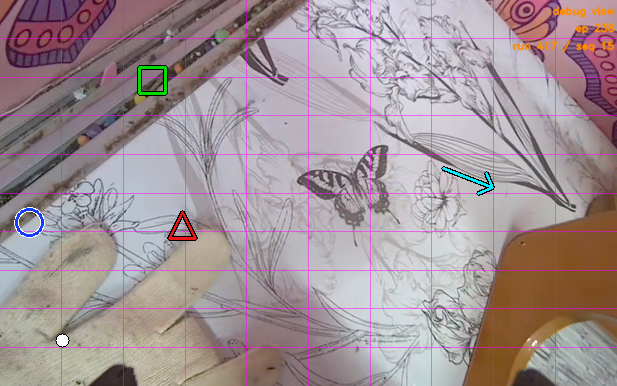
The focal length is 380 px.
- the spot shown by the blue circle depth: 9.2 inches
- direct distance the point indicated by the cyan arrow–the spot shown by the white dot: 14.0 inches
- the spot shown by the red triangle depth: 10.3 inches
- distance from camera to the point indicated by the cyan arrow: 14.5 inches
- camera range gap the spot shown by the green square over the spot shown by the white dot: 3.3 inches
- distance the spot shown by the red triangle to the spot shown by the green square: 4.5 inches
